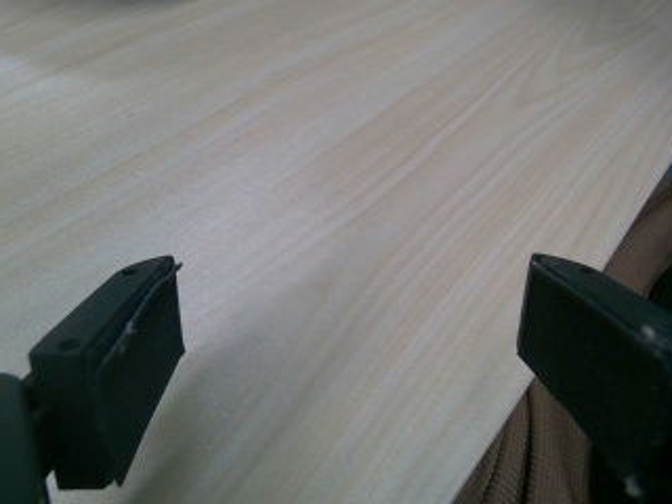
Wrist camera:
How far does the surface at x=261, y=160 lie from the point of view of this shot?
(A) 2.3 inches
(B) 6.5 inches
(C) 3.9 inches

B

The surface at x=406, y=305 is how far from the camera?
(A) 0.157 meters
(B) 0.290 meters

A

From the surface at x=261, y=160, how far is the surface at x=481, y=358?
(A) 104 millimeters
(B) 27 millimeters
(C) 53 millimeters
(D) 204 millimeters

A

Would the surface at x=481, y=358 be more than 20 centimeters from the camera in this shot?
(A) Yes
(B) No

B

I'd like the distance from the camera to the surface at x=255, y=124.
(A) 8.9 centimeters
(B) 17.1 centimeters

B

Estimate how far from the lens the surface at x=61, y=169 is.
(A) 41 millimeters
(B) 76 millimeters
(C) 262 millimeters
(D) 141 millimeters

D

